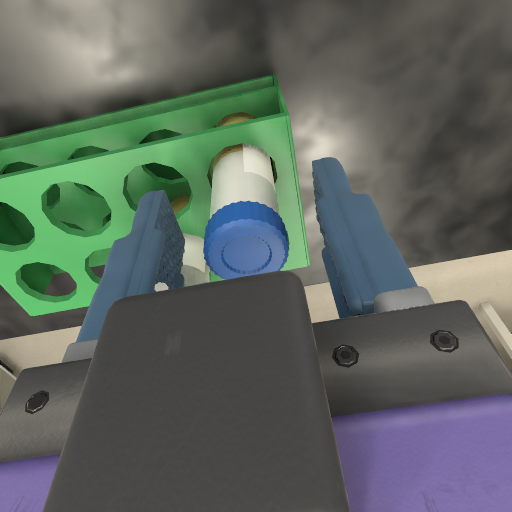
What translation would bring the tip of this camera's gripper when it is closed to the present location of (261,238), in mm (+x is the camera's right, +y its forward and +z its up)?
(7, -29, -16)

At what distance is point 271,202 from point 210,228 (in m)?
0.027

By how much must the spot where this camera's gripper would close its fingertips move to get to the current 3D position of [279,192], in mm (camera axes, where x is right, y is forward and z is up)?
(17, 25, 9)

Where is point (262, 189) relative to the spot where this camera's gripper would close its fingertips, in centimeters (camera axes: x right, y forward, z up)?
(0.8, -1.3, 0.4)

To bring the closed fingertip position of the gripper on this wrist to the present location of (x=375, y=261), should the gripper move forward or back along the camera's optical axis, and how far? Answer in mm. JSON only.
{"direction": "back", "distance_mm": 60}

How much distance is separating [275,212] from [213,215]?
0.89 inches

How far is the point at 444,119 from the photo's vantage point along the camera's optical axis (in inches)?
8.90

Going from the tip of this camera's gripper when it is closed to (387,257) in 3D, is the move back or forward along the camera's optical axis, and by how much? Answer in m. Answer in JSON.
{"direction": "back", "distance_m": 0.059}

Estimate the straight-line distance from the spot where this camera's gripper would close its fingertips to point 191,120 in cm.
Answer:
6.8

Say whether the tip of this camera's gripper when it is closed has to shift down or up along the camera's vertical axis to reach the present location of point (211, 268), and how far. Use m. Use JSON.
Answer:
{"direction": "down", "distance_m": 0.027}

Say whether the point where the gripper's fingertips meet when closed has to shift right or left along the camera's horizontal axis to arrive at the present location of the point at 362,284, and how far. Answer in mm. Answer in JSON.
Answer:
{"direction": "right", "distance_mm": 32}

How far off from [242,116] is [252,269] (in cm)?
9.8

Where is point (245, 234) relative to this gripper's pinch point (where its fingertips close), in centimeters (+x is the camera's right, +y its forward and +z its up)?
(0.2, -3.1, -1.5)

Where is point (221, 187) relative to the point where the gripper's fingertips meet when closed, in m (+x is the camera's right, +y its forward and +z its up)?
(-0.009, -0.010, 0.005)

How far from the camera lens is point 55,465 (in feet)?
0.204

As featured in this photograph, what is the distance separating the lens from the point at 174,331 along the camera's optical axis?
0.051 metres

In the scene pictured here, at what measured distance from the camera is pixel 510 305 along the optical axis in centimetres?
172.7

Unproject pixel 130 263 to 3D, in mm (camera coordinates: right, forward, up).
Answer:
(-40, 116, -2)

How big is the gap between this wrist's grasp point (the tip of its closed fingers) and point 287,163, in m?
0.032

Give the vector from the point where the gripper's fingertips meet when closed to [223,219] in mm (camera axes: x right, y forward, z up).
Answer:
(-6, -30, -10)
